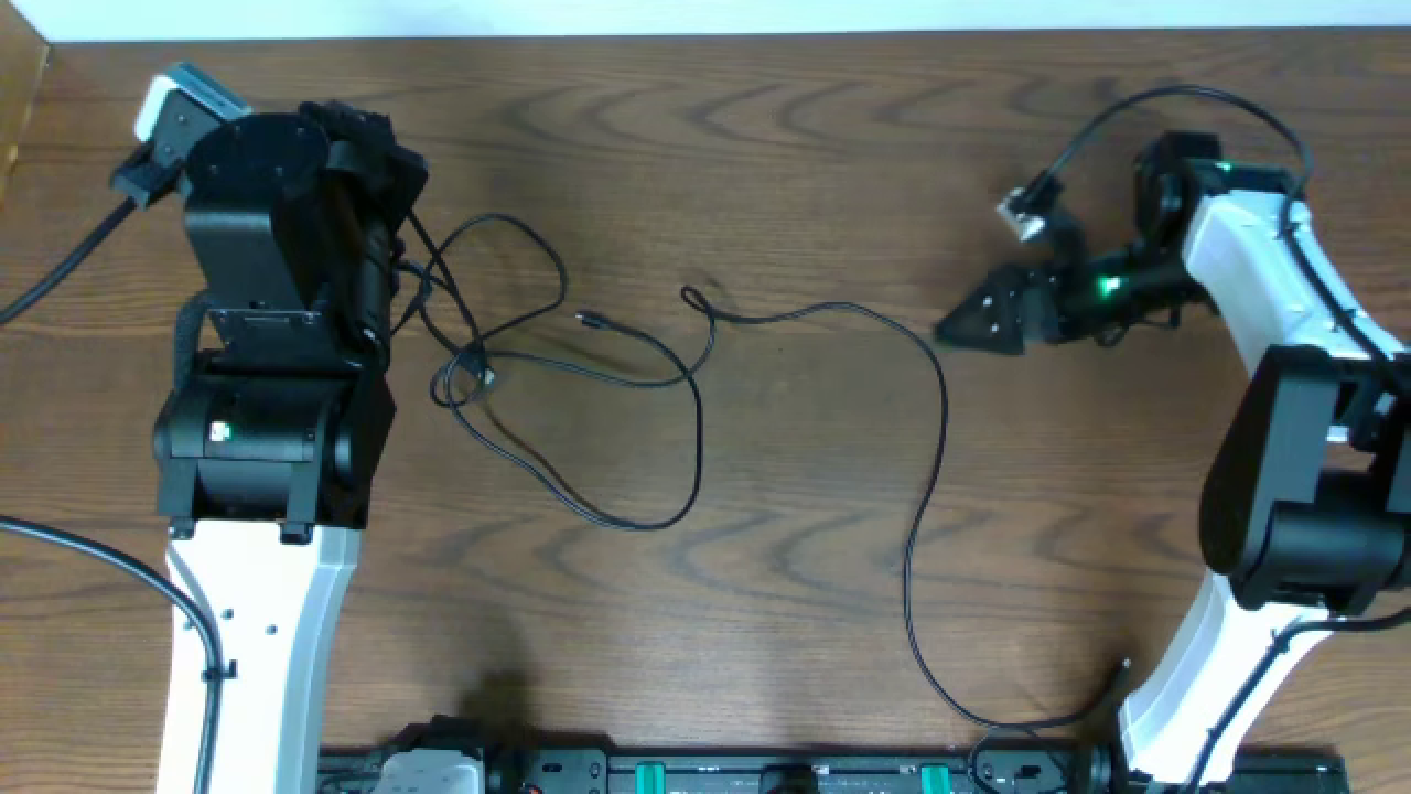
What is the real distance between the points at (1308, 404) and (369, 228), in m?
0.470
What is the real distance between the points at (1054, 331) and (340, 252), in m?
0.535
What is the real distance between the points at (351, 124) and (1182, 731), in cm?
59.8
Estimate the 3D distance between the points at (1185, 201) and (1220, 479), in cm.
21.4
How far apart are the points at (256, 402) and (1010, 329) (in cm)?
54.6
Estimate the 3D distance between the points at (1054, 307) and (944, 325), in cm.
9.0
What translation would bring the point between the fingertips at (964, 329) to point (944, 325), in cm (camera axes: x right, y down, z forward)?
-2.8, -0.1, -4.5
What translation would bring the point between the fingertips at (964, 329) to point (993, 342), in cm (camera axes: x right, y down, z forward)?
0.1, 1.6, -8.2
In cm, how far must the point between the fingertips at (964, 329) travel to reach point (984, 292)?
8.8
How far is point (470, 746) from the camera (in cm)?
69.4
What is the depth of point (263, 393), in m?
0.420
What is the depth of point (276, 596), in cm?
40.1
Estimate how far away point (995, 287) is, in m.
0.769
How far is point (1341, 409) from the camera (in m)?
0.519
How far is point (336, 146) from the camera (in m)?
0.509
